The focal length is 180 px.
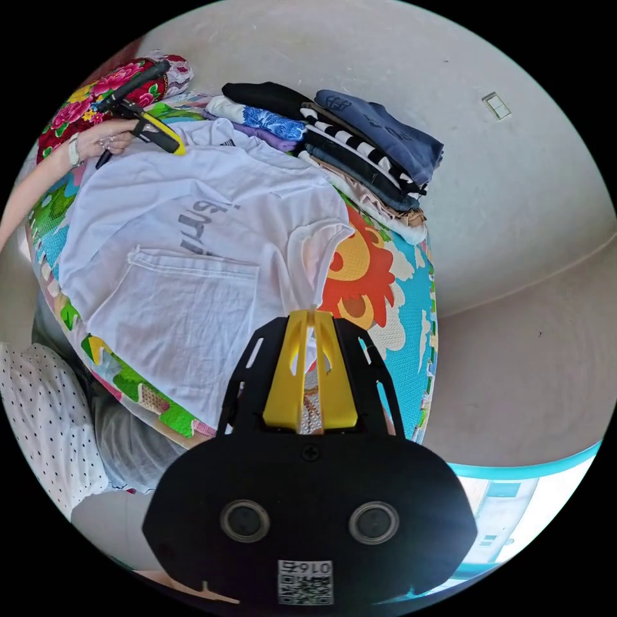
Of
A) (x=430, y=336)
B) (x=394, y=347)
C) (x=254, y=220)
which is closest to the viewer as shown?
(x=254, y=220)

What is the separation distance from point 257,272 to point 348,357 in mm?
212

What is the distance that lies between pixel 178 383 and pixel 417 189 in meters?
0.622

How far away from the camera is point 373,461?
41 mm

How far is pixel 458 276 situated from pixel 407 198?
2.955ft

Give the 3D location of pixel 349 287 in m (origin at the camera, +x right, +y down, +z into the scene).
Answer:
(0.075, -0.050, 0.336)

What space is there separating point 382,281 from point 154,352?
433 millimetres

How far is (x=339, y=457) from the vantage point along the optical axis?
0.043 metres

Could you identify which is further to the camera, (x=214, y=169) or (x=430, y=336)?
(x=430, y=336)

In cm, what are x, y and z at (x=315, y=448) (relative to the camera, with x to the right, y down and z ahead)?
(0.2, 4.1, 4.6)

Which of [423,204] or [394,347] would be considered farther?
[423,204]

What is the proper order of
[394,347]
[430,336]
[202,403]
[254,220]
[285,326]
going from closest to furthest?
[285,326], [202,403], [254,220], [394,347], [430,336]

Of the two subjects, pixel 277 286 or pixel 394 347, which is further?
pixel 394 347

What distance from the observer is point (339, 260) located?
0.348 metres

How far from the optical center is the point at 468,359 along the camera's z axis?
0.973 metres

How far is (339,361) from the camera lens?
0.268 feet

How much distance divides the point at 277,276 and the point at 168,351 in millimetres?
181

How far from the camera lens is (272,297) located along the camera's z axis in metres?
0.251

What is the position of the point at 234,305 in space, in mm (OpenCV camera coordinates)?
(-100, -11, 227)

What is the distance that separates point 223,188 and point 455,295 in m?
1.503

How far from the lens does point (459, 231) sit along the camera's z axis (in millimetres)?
706

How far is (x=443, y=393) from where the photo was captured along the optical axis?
1.031 meters

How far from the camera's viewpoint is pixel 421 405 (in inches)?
13.25
